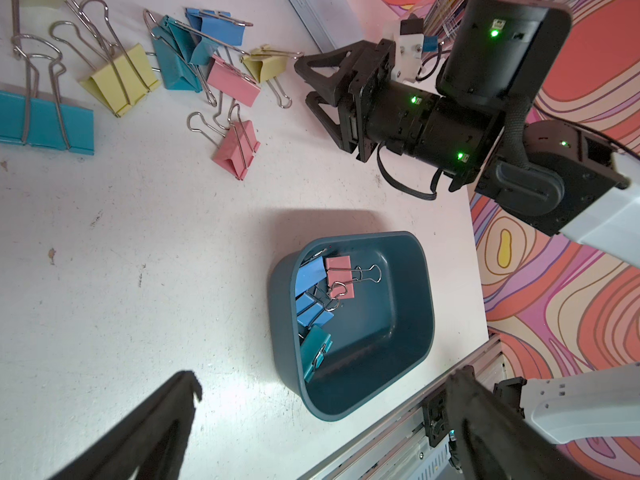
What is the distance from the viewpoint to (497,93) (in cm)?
20.1

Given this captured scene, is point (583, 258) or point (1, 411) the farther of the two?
point (583, 258)

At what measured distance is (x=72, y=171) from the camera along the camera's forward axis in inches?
7.93

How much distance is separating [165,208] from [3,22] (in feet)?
0.507

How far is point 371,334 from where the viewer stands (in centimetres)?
39.0

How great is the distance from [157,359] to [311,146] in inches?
11.10

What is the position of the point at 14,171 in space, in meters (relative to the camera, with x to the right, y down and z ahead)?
(-0.210, -0.044, 0.182)

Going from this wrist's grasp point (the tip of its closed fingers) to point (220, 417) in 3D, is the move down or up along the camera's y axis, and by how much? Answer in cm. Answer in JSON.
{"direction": "down", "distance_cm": 10.3}

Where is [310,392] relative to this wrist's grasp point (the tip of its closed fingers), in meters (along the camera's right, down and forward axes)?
(-0.010, 0.101, 0.188)

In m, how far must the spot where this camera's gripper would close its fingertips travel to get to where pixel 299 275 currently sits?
0.189

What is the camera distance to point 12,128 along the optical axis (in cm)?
17.6

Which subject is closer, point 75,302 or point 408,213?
point 75,302

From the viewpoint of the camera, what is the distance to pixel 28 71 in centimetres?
19.1

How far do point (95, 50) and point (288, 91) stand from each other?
0.649 ft

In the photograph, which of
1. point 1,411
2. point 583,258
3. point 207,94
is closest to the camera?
point 1,411

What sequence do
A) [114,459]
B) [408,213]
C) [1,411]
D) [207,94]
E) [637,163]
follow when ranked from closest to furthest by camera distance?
[114,459]
[1,411]
[637,163]
[207,94]
[408,213]

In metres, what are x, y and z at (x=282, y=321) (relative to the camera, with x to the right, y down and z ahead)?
(-0.036, 0.073, 0.258)

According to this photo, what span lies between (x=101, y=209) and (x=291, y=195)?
18.6cm

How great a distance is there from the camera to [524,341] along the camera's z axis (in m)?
0.678

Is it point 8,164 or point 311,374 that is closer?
point 8,164

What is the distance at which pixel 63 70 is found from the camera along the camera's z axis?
0.203 meters

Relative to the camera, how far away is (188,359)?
0.237 meters

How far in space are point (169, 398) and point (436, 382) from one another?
20.56 inches

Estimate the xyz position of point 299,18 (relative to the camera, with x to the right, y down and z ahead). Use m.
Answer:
(-0.029, -0.297, 0.379)

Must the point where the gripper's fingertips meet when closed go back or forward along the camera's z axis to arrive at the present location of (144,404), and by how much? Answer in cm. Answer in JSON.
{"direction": "back", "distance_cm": 1.9}

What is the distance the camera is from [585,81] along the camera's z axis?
584 mm

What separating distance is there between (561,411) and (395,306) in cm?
22.7
